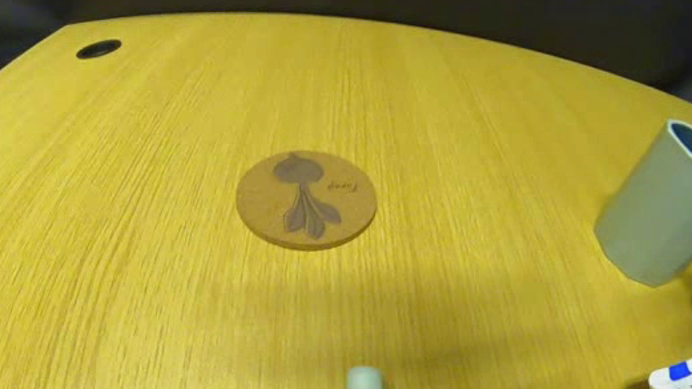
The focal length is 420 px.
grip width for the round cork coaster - 0.078 m
